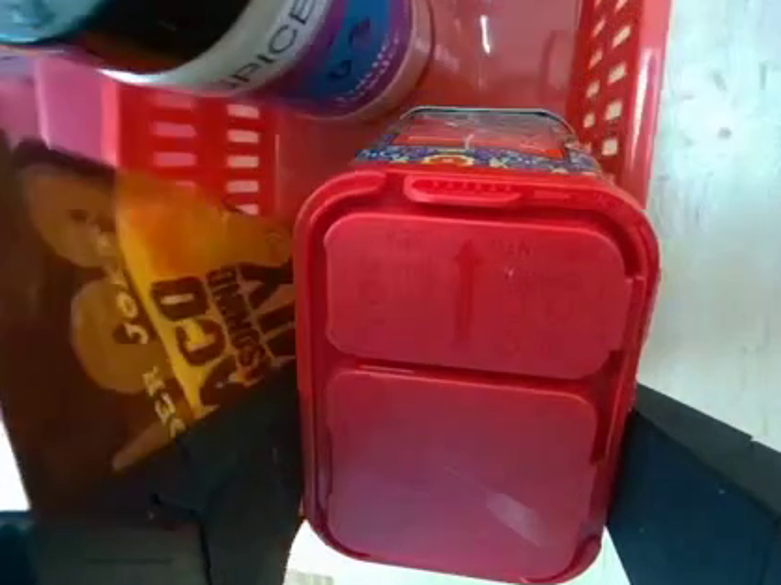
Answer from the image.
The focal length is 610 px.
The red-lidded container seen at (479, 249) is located 3.9 centimeters from the end effector's fingertips.
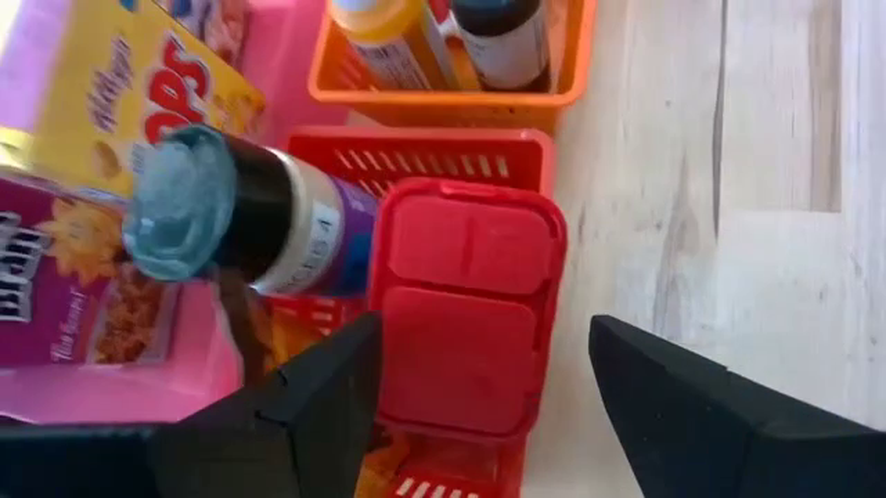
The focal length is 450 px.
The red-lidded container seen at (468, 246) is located 2.1 centimeters from the end effector's fingertips.
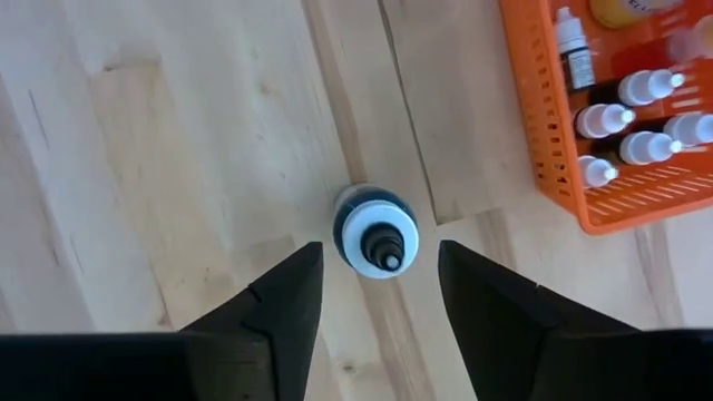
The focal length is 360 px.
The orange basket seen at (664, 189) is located 17.9 centimeters from the end effector's fingertips.
